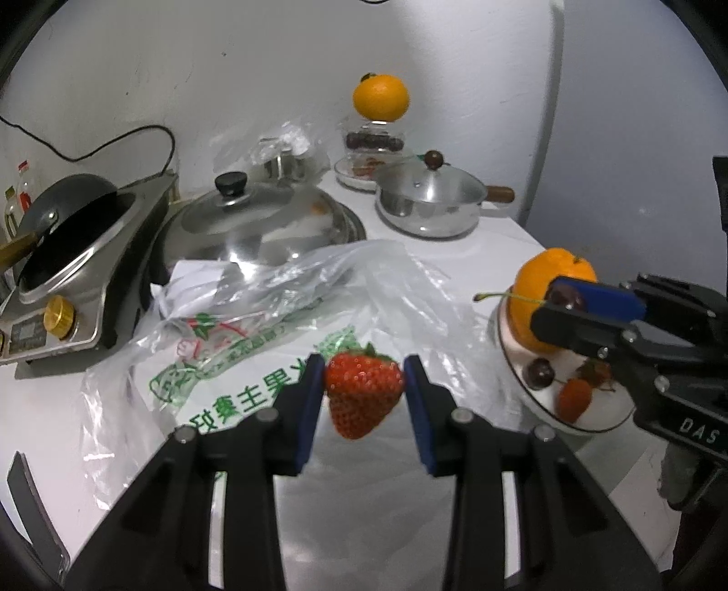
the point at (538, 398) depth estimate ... 7.6 in
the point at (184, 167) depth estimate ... 18.5 in
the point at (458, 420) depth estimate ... 2.9 in
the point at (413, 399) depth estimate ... 3.8 in
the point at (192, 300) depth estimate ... 7.4 in
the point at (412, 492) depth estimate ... 6.0 in
